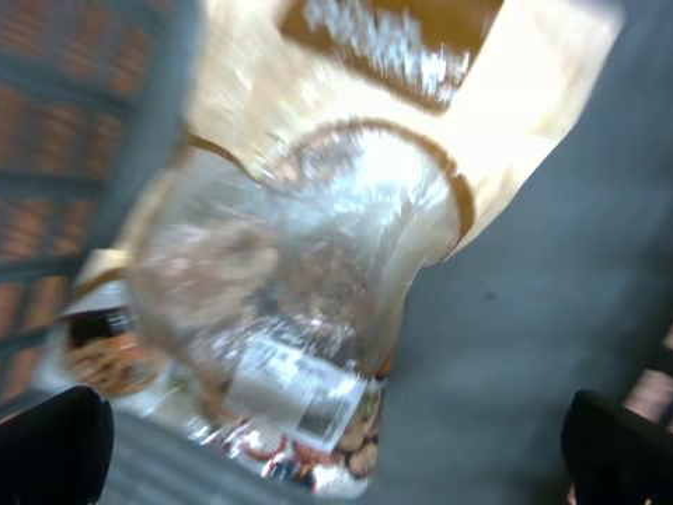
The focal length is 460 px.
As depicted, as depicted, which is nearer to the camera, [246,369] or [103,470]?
[103,470]

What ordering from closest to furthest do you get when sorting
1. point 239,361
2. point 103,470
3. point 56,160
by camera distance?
point 103,470, point 56,160, point 239,361

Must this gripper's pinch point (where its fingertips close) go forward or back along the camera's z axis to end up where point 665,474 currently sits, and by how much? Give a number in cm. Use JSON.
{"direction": "back", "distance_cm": 2.7}

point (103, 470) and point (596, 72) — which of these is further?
point (596, 72)

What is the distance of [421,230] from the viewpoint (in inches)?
7.22

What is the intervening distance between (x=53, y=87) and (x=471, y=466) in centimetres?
22.4

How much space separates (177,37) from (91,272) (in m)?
0.109

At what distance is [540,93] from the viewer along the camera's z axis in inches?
6.87

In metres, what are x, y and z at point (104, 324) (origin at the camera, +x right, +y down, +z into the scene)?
(-0.101, 0.031, 0.195)

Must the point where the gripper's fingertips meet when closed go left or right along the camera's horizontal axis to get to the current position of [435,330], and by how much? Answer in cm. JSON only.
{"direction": "right", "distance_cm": 4.6}

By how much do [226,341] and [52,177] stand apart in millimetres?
92

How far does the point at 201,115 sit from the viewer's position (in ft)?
0.625

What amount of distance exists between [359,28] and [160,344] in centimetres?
15.3

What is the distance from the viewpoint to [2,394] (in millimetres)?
195

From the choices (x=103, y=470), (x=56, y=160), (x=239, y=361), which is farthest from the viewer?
(x=239, y=361)

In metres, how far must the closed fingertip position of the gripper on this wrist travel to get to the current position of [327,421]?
0.100

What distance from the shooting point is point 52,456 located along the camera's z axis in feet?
0.250

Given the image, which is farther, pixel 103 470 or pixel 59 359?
pixel 59 359

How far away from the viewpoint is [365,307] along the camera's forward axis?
187mm

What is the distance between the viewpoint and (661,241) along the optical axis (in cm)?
18.2

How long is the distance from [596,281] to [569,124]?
0.064 metres

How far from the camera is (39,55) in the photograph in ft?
0.458

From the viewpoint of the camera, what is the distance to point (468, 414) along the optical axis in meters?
0.202

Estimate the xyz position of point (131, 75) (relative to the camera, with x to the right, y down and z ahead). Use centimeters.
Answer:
(-8.2, -7.0, 17.8)

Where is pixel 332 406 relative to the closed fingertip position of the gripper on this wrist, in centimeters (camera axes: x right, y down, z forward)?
(0.2, 2.9, 9.2)

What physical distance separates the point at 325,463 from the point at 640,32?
0.210m

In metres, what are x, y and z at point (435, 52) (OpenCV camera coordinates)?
(0.037, -0.076, 0.173)
